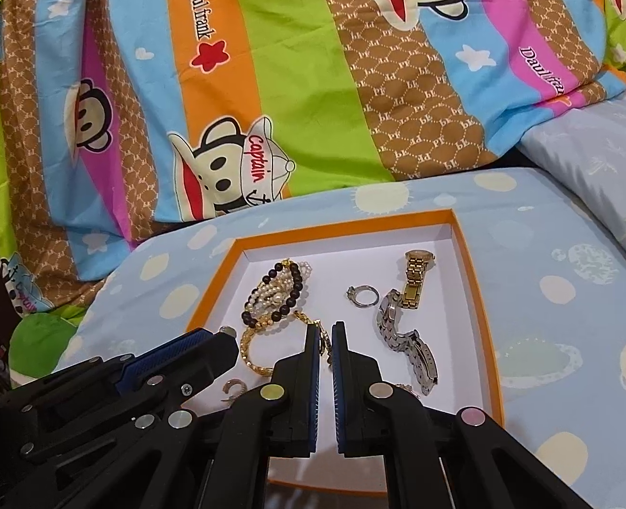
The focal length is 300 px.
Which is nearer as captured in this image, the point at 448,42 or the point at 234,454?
the point at 234,454

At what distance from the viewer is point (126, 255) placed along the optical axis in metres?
0.553

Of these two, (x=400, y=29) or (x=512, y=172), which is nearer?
(x=512, y=172)

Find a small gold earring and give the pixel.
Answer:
(324, 344)

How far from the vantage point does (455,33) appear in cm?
34.4

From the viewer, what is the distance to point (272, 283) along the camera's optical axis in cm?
24.6

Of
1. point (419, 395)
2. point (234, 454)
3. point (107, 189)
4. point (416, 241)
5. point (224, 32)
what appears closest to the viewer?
point (234, 454)

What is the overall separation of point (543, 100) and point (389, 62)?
0.813 ft

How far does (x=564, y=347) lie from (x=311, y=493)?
0.579 ft

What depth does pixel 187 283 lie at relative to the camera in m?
0.315

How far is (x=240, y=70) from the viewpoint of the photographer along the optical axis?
411mm

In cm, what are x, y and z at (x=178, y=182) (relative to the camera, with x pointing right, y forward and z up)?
(-23.6, 47.1, 12.6)

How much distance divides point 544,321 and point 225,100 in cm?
50.0

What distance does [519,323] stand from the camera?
6.24 inches

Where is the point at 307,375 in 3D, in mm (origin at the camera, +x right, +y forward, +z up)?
(-2, 87, -38)

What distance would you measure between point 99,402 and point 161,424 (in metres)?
0.063

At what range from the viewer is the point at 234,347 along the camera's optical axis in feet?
0.440

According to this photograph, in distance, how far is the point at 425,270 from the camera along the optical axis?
21.8 cm
